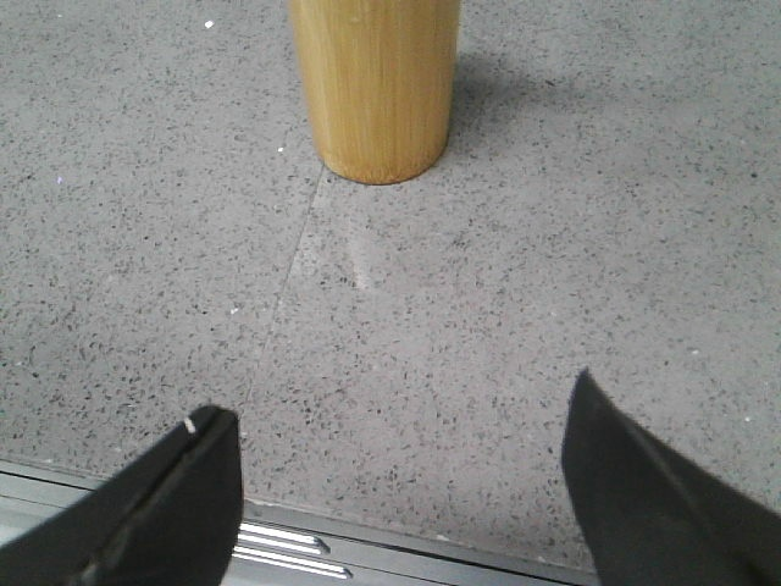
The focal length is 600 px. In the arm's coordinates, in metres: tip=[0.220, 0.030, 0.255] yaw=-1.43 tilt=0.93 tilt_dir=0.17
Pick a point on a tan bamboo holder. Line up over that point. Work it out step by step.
Tan bamboo holder: pixel (375, 57)
Where the gripper would land: (418, 561)
Error right in the image ≈ -0.011 m
Error up in the image ≈ 0.189 m
Image right, in the arm's axes = (cos(yaw), sin(yaw)) = (cos(-1.43), sin(-1.43)) = (0.140, -0.990)
Image up, in the arm's axes = (-sin(yaw), cos(yaw)) = (0.990, 0.140)
Move = error right · image right + error up · image up = -0.011 · (0.140, -0.990) + 0.189 · (0.990, 0.140) = (0.186, 0.037) m
New position = tip + move = (0.220, 0.030) + (0.186, 0.037) = (0.406, 0.067) m
Distance to move = √(0.186² + 0.037²) = 0.190 m
Lined up to begin with (within 0.02 m)? 0.190 ≥ 0.02, so no
